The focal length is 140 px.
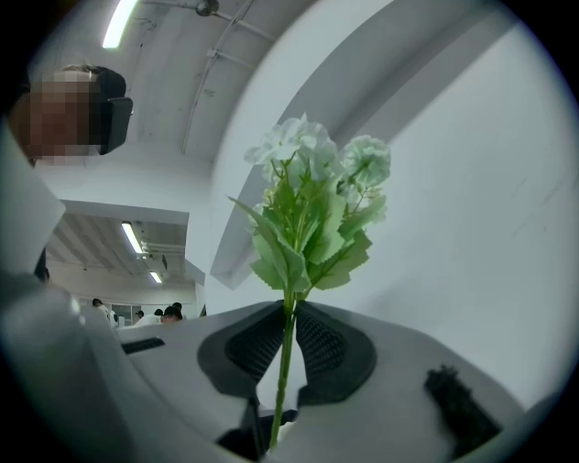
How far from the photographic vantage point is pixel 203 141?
1.420m

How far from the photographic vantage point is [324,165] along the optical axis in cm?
9.6

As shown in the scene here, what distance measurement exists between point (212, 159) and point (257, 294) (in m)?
1.945

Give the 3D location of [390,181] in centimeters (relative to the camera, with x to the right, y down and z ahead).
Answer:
(19.7, -9.7, 22.4)

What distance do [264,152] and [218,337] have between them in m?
0.124

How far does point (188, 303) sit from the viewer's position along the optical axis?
156.06 inches

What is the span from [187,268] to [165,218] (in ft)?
2.011

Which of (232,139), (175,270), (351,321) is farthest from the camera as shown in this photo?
(175,270)

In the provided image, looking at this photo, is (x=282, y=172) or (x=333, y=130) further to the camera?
(x=333, y=130)

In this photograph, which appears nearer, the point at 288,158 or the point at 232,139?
the point at 288,158

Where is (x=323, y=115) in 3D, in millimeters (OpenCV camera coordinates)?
(85, -289, 279)

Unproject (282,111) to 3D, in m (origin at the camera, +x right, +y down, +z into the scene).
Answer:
(-0.017, -0.279, 0.260)

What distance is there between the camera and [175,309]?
1.196m

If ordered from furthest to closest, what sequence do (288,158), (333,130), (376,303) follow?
(333,130) > (376,303) > (288,158)

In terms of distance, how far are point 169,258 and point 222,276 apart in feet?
13.427

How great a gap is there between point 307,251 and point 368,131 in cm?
34.1

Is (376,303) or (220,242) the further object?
(220,242)

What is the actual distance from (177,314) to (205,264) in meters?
0.975

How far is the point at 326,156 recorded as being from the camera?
0.308ft

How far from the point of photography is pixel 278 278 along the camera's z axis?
10.6 centimetres

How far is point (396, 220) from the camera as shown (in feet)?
0.703

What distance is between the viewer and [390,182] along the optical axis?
0.224 meters

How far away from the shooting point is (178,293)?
3.896 metres
